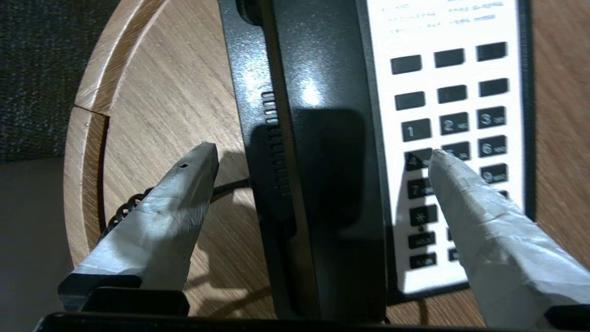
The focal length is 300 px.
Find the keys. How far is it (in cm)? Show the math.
Location: (453, 125)
Edges: (440, 125), (468, 121)
Span in the image = sqrt((468 - 440)^2 + (125 - 121)^2) = 28 px
Real span: about 1.4 cm
Distance from the camera = focal length * real span / span in the image = 300 * 1.4 / 28 = 15.0 cm
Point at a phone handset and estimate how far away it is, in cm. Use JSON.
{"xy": [322, 185], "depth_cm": 11.7}
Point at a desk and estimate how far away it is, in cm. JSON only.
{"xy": [152, 102], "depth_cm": 18.6}
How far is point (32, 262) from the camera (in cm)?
32.7
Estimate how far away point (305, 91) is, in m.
0.12
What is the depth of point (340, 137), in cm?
11.7
